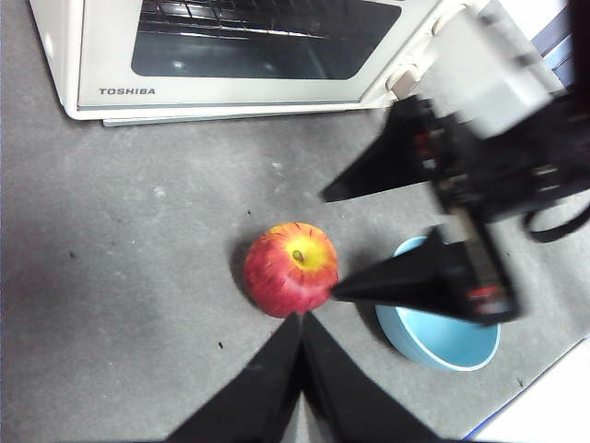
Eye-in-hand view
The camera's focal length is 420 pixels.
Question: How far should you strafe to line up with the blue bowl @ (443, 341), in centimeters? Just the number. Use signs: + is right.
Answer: 13.1

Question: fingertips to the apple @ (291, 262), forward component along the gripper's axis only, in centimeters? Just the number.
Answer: 17.1

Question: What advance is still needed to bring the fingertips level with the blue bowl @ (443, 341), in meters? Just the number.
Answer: 0.224

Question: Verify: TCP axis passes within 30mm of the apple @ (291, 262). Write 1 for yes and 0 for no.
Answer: 0

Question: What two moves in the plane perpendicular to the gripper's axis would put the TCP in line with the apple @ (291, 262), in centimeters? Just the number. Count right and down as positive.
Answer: [-0.9, 6.4]

